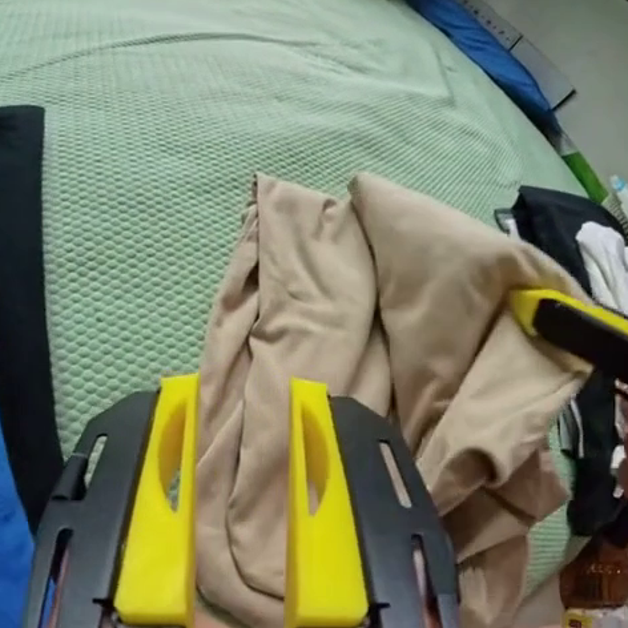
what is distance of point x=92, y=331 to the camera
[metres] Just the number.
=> 0.195
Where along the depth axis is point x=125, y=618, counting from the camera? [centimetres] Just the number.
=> 4.5
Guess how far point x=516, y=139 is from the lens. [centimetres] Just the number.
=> 79.3
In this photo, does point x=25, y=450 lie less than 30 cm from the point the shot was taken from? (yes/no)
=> Yes.
